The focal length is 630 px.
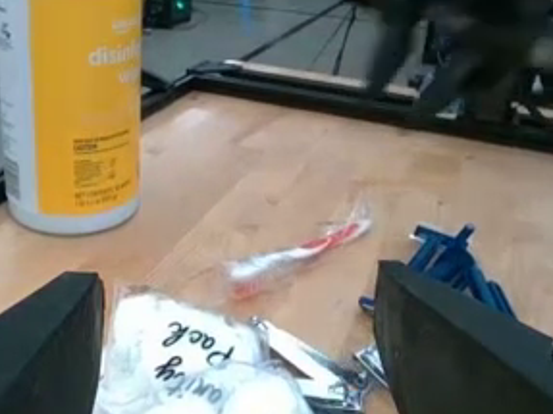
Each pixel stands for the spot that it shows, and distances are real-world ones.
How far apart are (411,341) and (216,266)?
14.34 inches

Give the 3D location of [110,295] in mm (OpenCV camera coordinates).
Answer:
(-111, 59, 407)

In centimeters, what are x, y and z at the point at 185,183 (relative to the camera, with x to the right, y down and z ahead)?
(-8.5, -2.2, 57.5)

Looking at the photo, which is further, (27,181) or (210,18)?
(210,18)

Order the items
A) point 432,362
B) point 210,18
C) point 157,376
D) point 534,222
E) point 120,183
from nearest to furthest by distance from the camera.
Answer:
point 432,362, point 157,376, point 120,183, point 534,222, point 210,18

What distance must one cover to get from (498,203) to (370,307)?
230 mm

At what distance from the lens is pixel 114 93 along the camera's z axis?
433mm

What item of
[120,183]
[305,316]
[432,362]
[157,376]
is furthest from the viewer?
[120,183]

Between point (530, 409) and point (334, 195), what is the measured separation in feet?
1.69

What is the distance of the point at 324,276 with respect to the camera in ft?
1.51

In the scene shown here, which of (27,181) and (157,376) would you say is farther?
(27,181)

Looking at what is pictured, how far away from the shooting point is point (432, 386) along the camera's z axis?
9.1 centimetres

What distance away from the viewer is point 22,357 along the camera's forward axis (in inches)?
2.64

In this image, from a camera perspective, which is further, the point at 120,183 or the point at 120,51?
the point at 120,183

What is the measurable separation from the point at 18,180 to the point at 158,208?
0.404ft

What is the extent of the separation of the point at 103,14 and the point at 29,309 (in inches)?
13.94

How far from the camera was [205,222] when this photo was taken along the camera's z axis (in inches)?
20.20

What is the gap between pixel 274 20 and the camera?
13.694 ft

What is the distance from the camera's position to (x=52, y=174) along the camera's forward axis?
1.455 feet

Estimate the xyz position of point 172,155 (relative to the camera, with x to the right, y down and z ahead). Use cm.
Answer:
(-10.8, -5.4, 63.4)

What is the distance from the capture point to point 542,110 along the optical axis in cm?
77.2

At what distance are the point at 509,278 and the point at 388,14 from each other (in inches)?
8.41

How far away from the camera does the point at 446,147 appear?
0.72 metres
